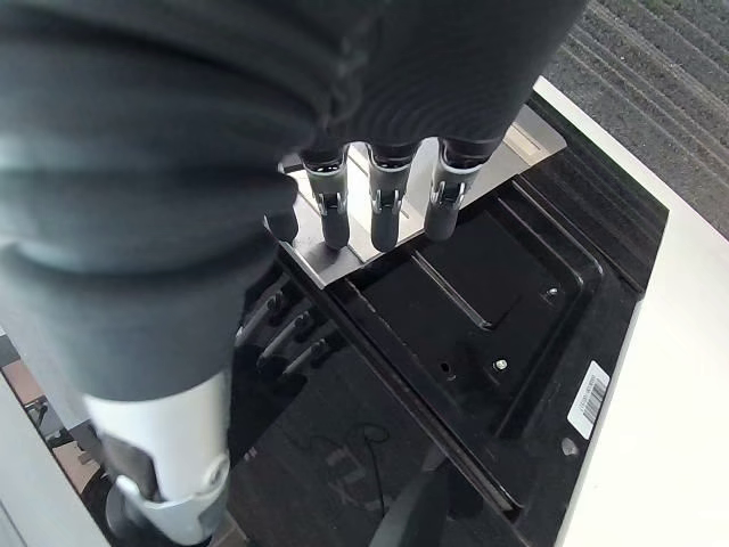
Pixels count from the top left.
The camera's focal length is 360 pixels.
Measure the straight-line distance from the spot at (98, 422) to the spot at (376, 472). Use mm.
Approximately 94 mm.
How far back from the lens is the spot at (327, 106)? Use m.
Approximately 0.066 m.
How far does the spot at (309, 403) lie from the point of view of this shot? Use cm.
Approximately 13.6 cm.
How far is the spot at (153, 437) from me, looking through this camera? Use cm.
Approximately 6.3 cm.
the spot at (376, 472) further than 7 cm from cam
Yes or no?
Yes.
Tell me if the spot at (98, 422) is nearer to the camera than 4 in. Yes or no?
Yes.
